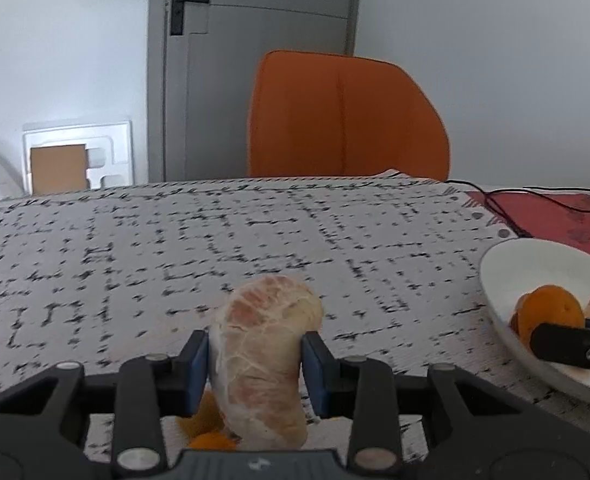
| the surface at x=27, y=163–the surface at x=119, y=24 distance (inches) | 26.4 |
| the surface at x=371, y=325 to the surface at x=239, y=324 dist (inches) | 6.2 |
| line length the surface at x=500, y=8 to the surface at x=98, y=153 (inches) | 60.0 |
